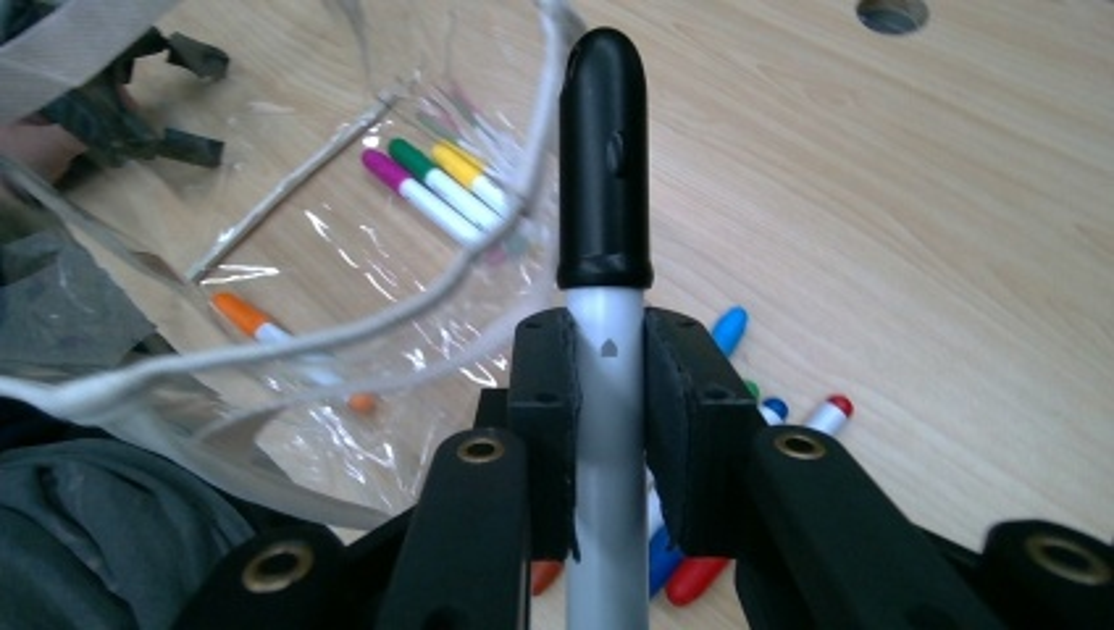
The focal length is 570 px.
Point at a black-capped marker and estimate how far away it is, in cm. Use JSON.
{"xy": [605, 169], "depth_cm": 11.4}
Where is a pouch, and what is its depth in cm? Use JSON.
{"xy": [327, 263], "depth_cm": 37.8}
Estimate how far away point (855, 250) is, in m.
0.34
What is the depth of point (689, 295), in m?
0.34
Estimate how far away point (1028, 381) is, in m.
0.30
